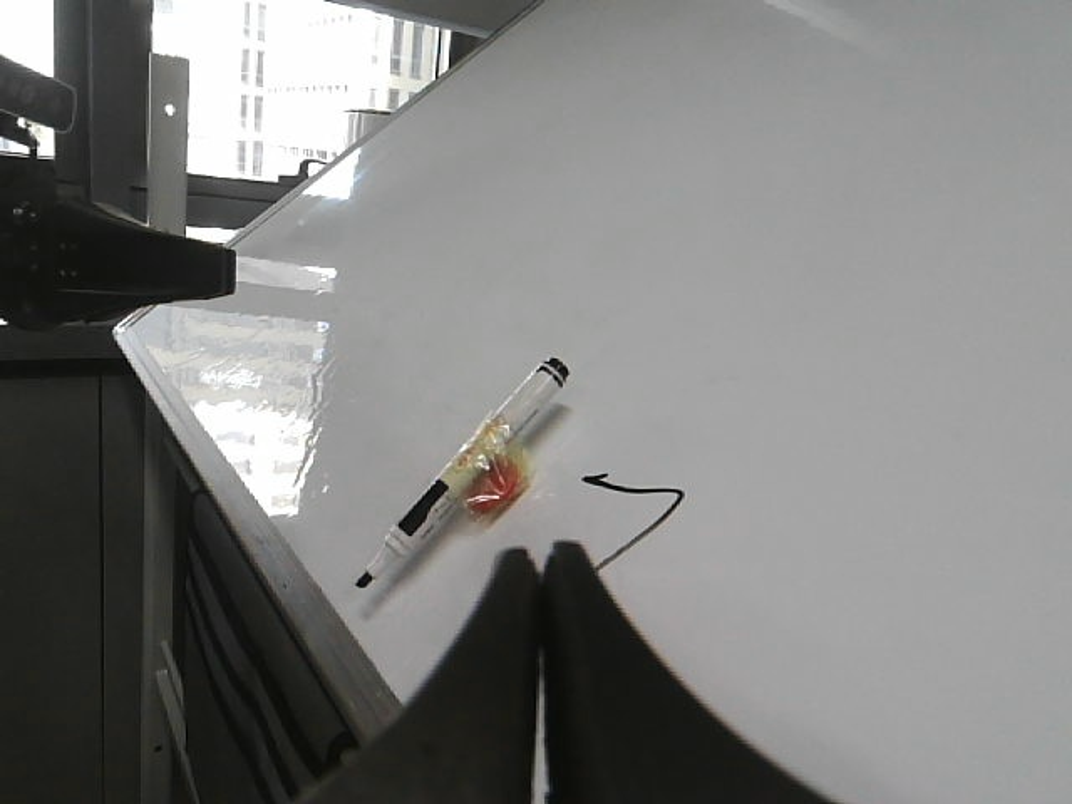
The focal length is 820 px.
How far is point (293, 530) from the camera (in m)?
0.462
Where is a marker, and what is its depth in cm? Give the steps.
Location: (530, 397)
Edges: (362, 587), (560, 362)
Size in pixels = sqrt((560 - 362)^2 + (587 - 362)^2) = 300 px
Real size ≈ 14.1 cm
Depth = focal length * real size / size in pixels = 820 * 14.1 / 300 = 38.5 cm
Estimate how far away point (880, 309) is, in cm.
35.2
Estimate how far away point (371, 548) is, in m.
0.413
